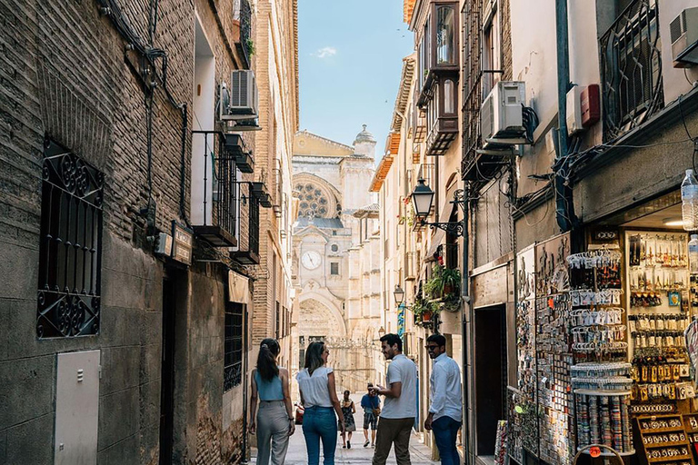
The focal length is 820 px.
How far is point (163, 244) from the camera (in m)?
7.363
